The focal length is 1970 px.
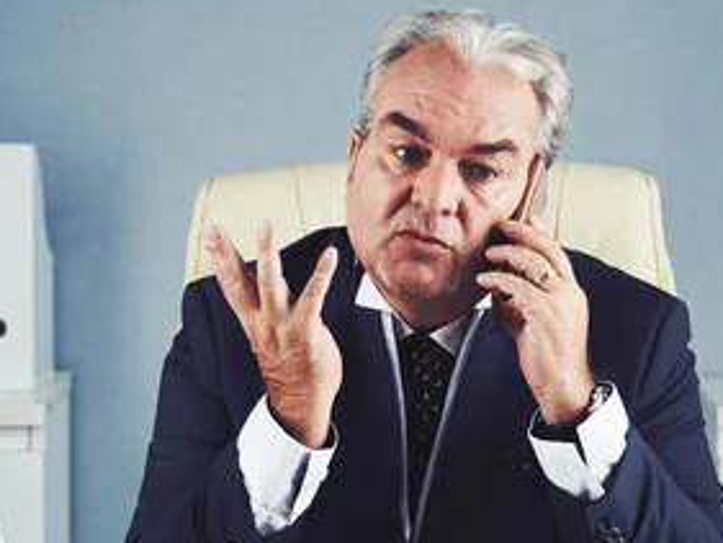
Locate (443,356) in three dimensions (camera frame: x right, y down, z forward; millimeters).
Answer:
(84, 86, 2009)

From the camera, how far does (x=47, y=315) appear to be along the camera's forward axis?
10.8 feet

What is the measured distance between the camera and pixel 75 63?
134 inches

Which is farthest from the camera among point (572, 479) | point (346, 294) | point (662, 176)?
point (662, 176)

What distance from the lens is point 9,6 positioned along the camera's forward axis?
340cm

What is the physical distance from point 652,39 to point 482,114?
155 cm

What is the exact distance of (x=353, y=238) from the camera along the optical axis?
1.99 meters

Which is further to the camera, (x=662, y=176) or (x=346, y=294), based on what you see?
(x=662, y=176)

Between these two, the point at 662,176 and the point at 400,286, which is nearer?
the point at 400,286

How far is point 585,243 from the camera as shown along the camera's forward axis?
7.54 ft

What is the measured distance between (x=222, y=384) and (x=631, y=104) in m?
1.59

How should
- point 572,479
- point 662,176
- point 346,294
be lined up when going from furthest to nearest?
point 662,176 → point 346,294 → point 572,479

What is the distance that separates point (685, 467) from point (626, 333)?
0.53 ft

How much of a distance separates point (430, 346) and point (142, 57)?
60.3 inches

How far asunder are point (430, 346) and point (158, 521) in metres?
0.34

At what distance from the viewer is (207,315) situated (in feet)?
6.75

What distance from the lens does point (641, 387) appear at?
2012 millimetres

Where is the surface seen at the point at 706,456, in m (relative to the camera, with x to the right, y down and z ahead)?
(0.35, 0.19, 1.99)

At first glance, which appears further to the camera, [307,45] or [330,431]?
[307,45]

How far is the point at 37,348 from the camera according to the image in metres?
3.14

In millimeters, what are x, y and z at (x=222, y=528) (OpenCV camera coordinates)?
(-124, 230, 1765)

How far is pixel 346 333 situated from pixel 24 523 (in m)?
1.11

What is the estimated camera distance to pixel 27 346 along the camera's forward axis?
3081mm
